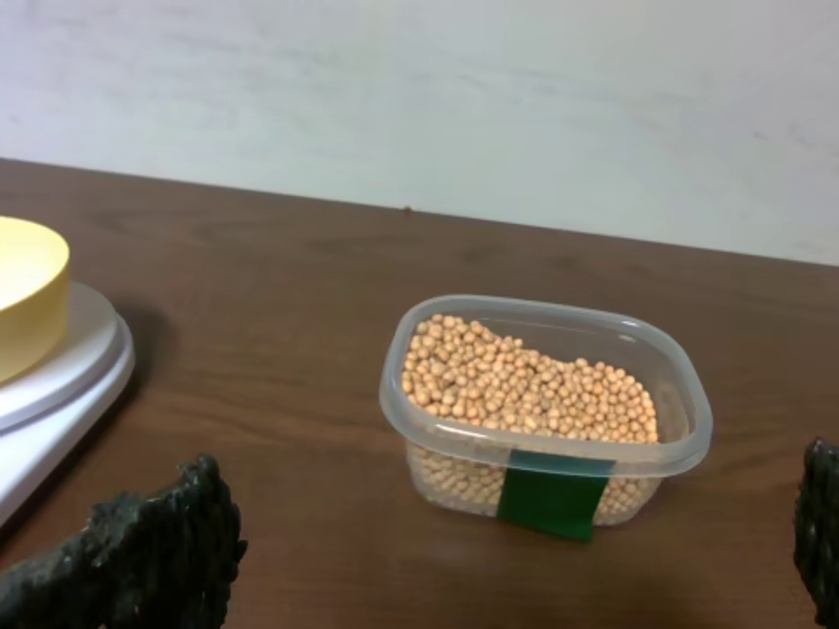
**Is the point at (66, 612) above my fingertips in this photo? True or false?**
False.

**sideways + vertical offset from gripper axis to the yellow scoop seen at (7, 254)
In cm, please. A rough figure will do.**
left by 27 and down by 3

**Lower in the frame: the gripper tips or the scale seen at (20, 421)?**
The gripper tips.

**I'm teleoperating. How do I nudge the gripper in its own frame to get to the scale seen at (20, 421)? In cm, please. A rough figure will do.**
left by 23, down by 9 and forward by 15

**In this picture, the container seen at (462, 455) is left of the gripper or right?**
left

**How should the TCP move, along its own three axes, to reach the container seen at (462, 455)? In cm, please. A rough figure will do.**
left by 2, down by 8 and forward by 12

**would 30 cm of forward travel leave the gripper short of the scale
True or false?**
False.

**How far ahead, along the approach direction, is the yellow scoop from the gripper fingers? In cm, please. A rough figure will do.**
22

